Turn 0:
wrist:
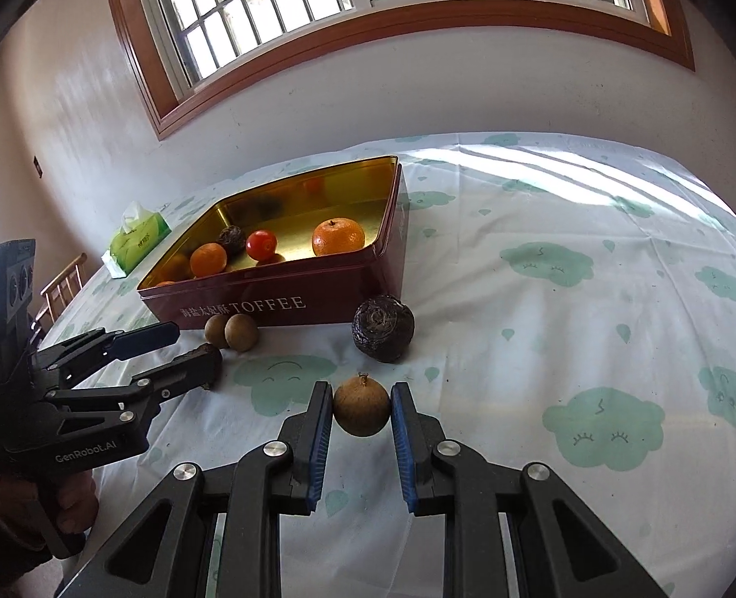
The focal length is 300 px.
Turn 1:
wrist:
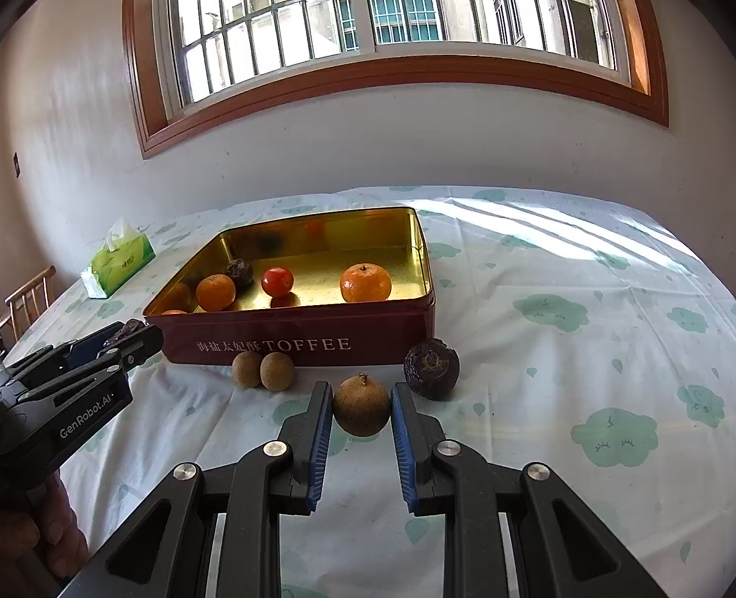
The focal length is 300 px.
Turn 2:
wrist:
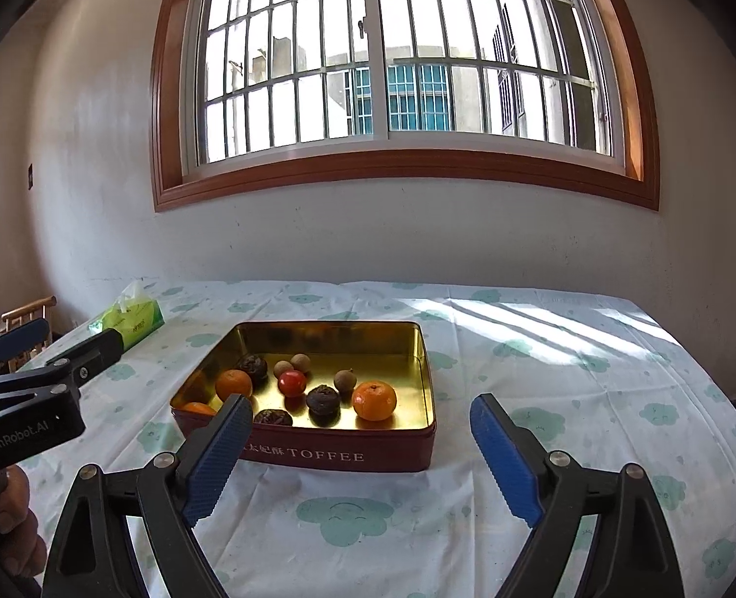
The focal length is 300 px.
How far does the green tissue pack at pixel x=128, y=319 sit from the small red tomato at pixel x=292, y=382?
about 14.3 in
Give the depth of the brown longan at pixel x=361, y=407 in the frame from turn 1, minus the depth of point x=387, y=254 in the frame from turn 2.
-24.3 in
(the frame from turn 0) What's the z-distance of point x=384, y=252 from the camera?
about 6.6 in
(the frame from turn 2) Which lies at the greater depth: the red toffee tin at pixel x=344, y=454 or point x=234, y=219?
point x=234, y=219
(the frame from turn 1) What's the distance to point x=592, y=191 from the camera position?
about 21.3 in
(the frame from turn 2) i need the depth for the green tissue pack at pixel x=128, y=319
about 16.0 in
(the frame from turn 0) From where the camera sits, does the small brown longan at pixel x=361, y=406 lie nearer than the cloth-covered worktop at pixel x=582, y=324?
yes
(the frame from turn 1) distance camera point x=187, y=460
about 5.7 in
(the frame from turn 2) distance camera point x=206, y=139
about 35.9 in
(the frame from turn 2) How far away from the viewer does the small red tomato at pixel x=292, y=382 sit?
about 11.7 in
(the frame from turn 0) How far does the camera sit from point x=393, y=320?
about 6.2 in
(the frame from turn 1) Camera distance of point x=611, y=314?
about 8.1 in
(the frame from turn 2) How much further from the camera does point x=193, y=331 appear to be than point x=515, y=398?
about 6.9 in
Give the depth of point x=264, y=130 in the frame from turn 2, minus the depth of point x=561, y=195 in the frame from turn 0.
25.1 in
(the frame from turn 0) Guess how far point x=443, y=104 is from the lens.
about 20.5 in
